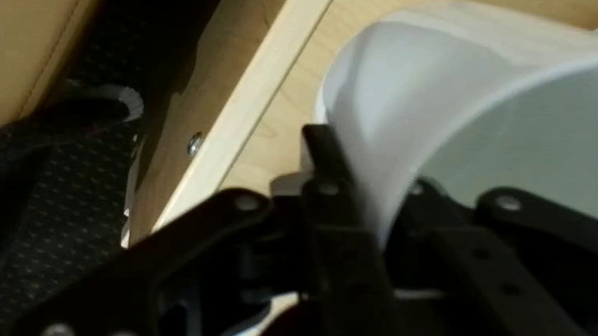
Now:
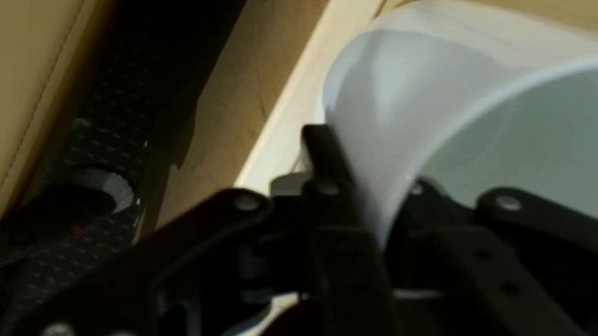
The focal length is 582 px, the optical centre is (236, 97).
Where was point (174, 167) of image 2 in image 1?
[175, 94]
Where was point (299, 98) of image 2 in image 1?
[297, 10]
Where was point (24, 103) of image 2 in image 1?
[61, 9]
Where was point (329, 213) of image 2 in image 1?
on the gripper
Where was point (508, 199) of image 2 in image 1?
on the gripper
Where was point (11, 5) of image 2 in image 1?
out of view
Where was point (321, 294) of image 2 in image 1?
on the gripper
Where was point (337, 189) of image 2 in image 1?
on the gripper
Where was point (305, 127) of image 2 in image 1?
on the gripper
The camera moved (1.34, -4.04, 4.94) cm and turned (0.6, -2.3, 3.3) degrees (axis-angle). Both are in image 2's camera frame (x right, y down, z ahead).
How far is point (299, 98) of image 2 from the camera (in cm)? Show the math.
In image 1: (297, 10)
Lens distortion: small
With the camera's turn undone = (297, 10) rotated by (-0.6, 2.3, -3.3) degrees = (316, 12)
Shift in y = 12 - 98 = -86 px
Pixels from centre = 12 - 97 = -85 px
Depth = (focal length · move down - pixels from centre · move ahead) / shift = (582 · (-4.04) - (-85) · 4.94) / (-86) = (-2351.28 - (-419.9)) / (-86) = -1931.38 / (-86) = 22.5 cm
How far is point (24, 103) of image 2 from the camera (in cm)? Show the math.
In image 1: (61, 9)
Lens distortion: small
With the camera's turn undone = (61, 9) rotated by (-0.6, 2.3, -3.3) degrees = (82, 26)
Shift in y = 26 - 103 = -77 px
Pixels from centre = 26 - 97 = -71 px
Depth = (focal length · move down - pixels from centre · move ahead) / shift = (582 · (-4.04) - (-71) · 4.94) / (-77) = (-2351.28 - (-350.74)) / (-77) = -2000.54 / (-77) = 26.0 cm
